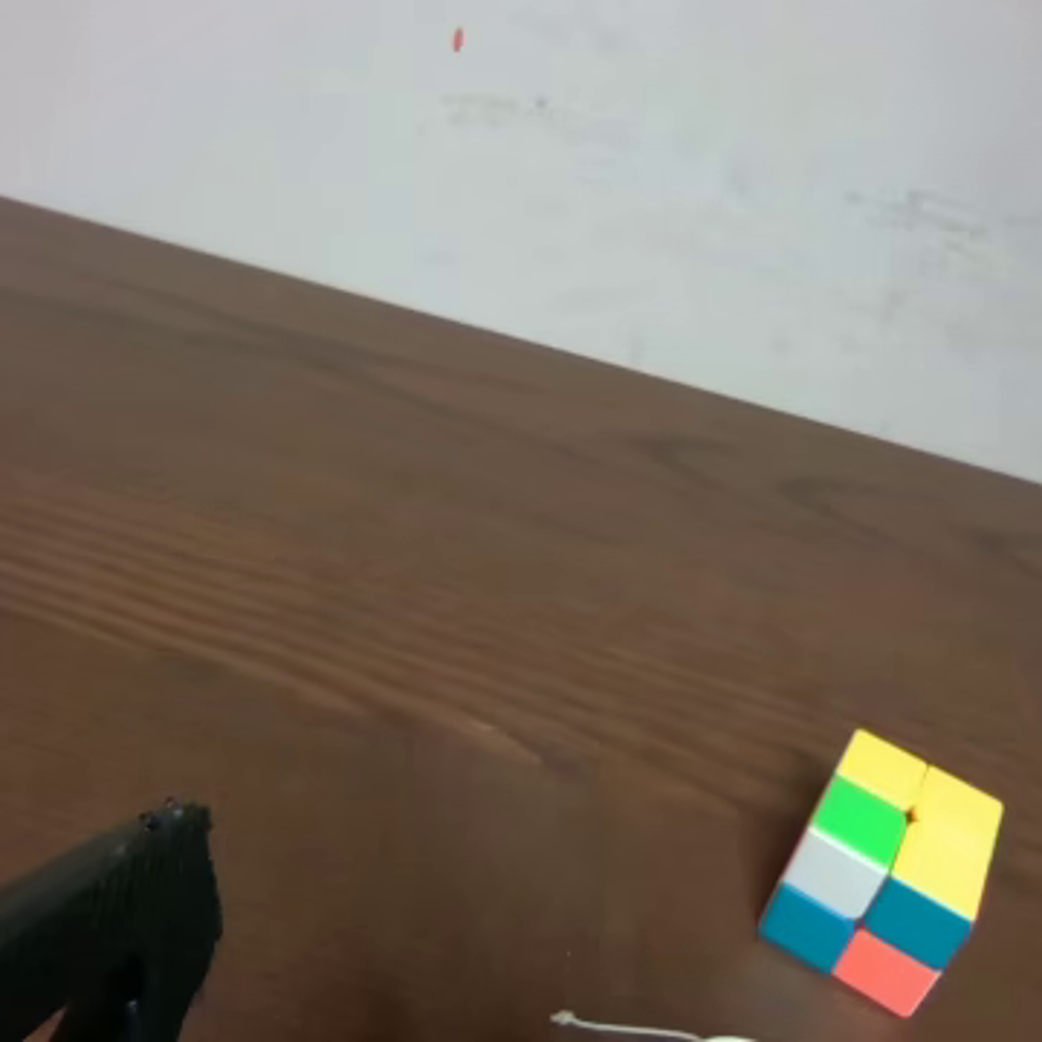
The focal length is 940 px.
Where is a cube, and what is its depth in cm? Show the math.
Location: (872, 907)
Edge pixels: (840, 975), (942, 771)
Apparent span = sqrt((942 - 840)^2 + (975 - 771)^2) = 228 px
Physical span ≈ 6.7 cm
Distance = focal length * physical span / apparent span = 940 * 6.7 / 228 = 27.6 cm
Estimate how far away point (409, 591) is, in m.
0.383
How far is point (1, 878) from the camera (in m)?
0.245
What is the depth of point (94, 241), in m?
0.598
